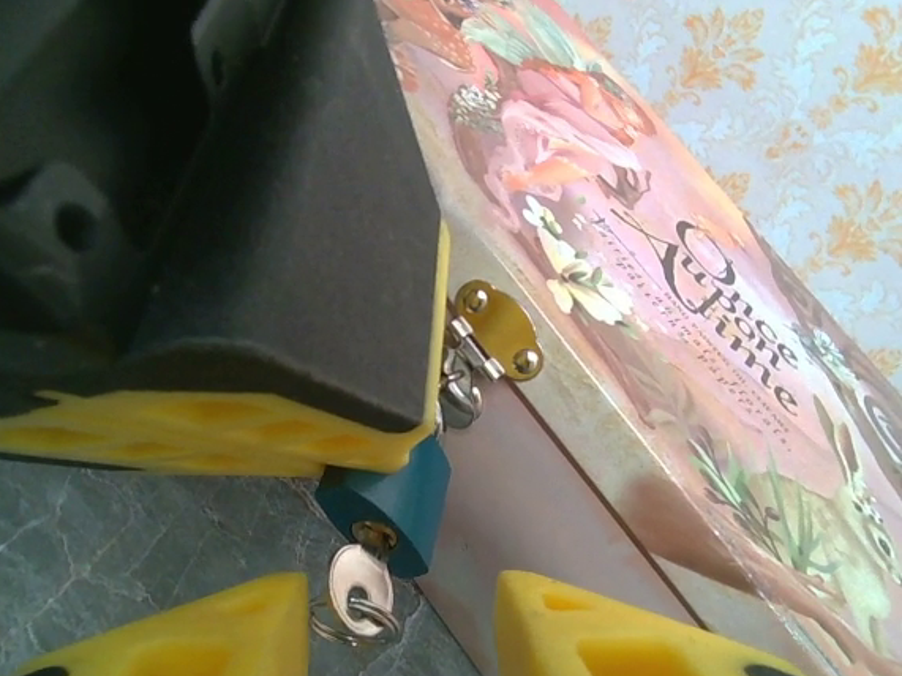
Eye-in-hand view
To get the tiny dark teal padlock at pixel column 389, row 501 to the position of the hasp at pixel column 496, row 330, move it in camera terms 0.8 in to the right, 1.0 in up and 1.4 in forward.
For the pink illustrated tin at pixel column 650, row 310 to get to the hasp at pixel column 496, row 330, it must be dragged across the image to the left.
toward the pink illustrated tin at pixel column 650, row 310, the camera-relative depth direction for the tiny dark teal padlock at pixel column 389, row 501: farther
